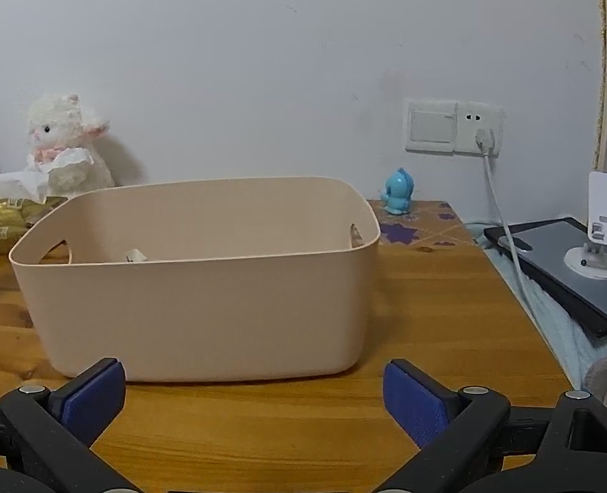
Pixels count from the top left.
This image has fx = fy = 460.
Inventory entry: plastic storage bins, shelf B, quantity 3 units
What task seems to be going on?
The gripper seems to be approaching the plastic bin on the table, perhaps to pick something out of it or put something in.
camera to the point at <57, 184> distance pls
[centimetres] Reply in plain English.
Roughly 62.3cm from the viewpoint.
i need the depth for the wooden table at <439, 313>
[centimetres] Reply in plain English.
The camera is 45.9cm from the wooden table at <439, 313>.
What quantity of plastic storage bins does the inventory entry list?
3 units
Depth reading at the white plush lamb at <64, 144> in centimetres? Reply in plain English.
Close to 66.1cm.
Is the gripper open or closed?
Open
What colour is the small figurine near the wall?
Bright blue
Judging by depth only, is the gold tissue pack at <5, 222> nearer to the viewer than the beige plastic bin at <202, 307>?
No.
